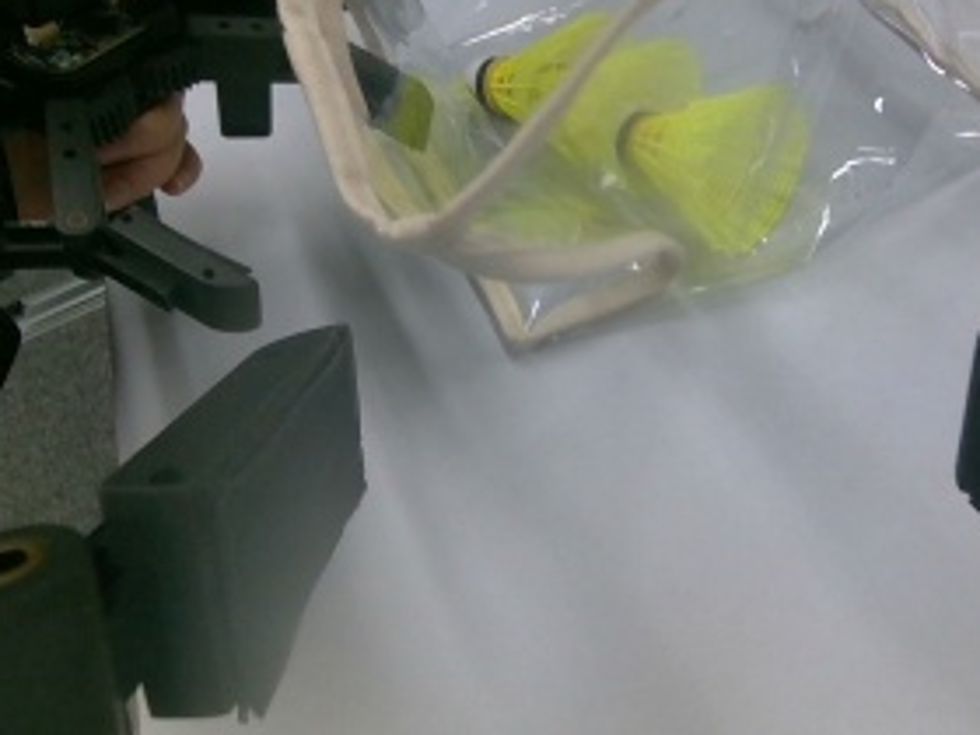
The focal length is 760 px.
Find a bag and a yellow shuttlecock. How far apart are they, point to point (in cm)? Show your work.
Bag: at (582, 166), depth ≈ 32.2 cm
Yellow shuttlecock: at (516, 78), depth ≈ 34.2 cm
Offset in the image plane ≈ 5.3 cm
Depth offset = 34.2 − 32.2 = 2.0 cm
Total distance = √(offset in the image plane² + depth offset²) = √(5.3² + 2.0²) = 5.7 cm
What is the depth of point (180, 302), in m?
0.201
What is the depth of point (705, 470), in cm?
25.7
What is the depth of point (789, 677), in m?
0.218
